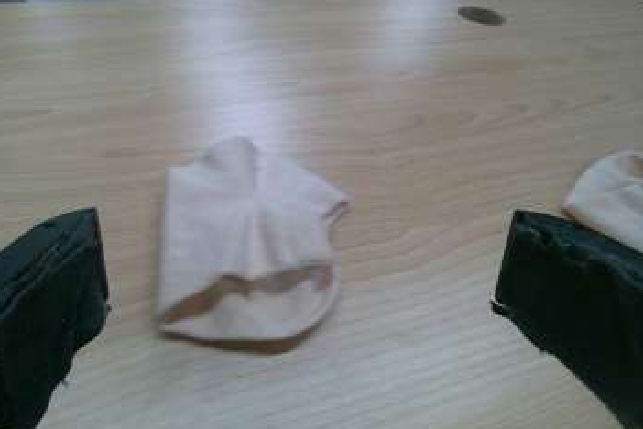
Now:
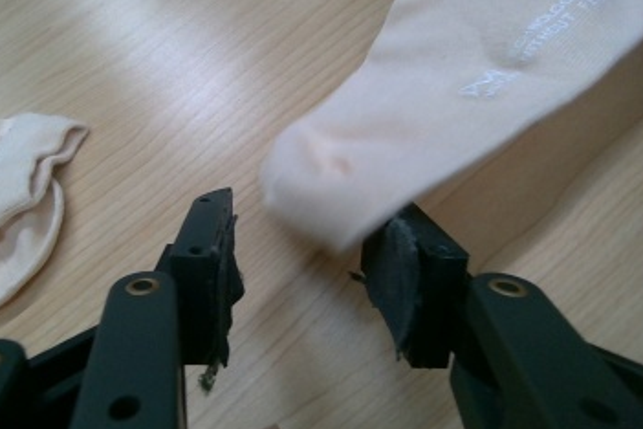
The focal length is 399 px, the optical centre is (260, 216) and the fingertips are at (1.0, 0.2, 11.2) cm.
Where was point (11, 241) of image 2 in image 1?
[289, 281]
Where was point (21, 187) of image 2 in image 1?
[324, 246]
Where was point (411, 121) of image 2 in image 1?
out of view
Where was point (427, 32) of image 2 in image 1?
out of view
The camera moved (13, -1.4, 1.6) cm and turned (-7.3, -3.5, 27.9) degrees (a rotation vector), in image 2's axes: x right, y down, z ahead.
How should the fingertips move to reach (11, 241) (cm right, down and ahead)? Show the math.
Same point in image 1: (289, 281)
Lens distortion: small
Without the rotation = (289, 281) rotated by (7.3, 3.5, -27.9) degrees = (327, 205)
Disparity in x = 327 - 11 = 316 px
Pixels from centre = 327 - 260 = 67 px
Depth = (focal length * move right - pixels from centre * move ahead) / disparity = (399 * 13 - 67 * 1.6) / 316 = (5187 - 107.2) / 316 = 5079.8 / 316 = 16.1 cm
Right of the camera = (x - centre x) * depth / focal length = (11 - 260) * 16.1 / 399 = -10.0 cm
Down from the camera = (y - centre y) * depth / focal length = (241 - 216) * 16.1 / 399 = 1.0 cm
Offset = (right, down, depth) - fingertips = (-10.0, 1.0, 16.1) - (1.0, 0.2, 11.2) = (-11.0, 0.8, 4.9) cm
Is that point where the fingertips would close? no
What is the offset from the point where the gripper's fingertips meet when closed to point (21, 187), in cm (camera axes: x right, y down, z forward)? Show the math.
Same point in image 1: (324, 246)
Lens distortion: small
Without the rotation = (324, 246) rotated by (7.3, 3.5, -27.9) degrees = (343, 157)
Disparity in x = 343 - 21 = 322 px
Pixels from centre = 343 - 260 = 83 px
Depth = (focal length * move right - pixels from centre * move ahead) / disparity = (399 * 13 - 83 * 1.6) / 322 = (5187 - 132.8) / 322 = 5054.2 / 322 = 15.7 cm
Right of the camera = (x - centre x) * depth / focal length = (21 - 260) * 15.7 / 399 = -9.4 cm
Down from the camera = (y - centre y) * depth / focal length = (187 - 216) * 15.7 / 399 = -1.1 cm
Offset = (right, down, depth) - fingertips = (-9.4, -1.1, 15.7) - (1.0, 0.2, 11.2) = (-10.4, -1.3, 4.5) cm
Is that point where the fingertips would close? no
